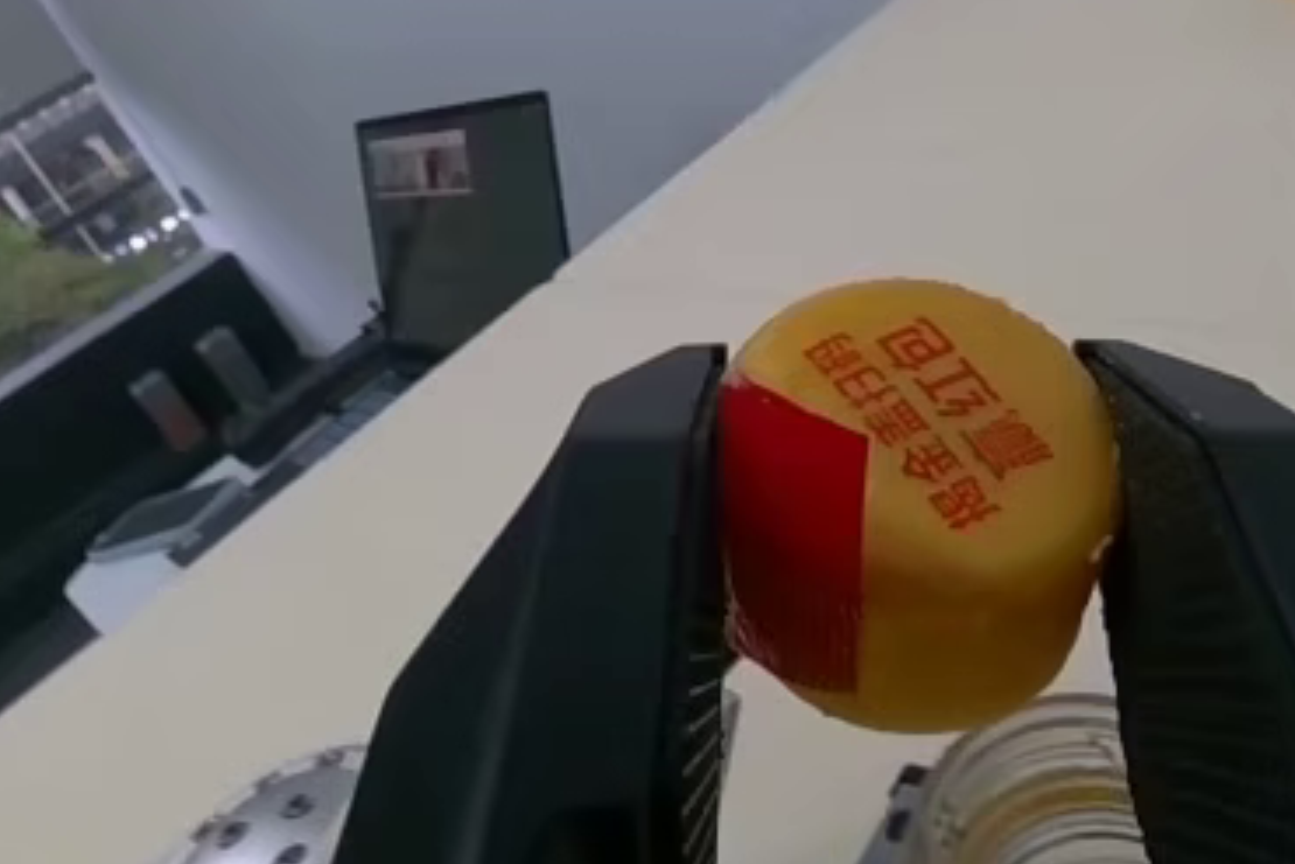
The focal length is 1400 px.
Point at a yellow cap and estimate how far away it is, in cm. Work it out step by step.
Pixel: (915, 494)
Endpoints: (920, 281), (920, 732)
Size in pixels = 732 − 281 = 451 px
True size ≈ 2.9 cm
Distance = focal length × true size / size in pixels = 1400 × 2.9 / 451 = 9.0 cm
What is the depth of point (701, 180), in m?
0.830
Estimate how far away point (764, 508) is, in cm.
8.6
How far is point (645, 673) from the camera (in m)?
0.064
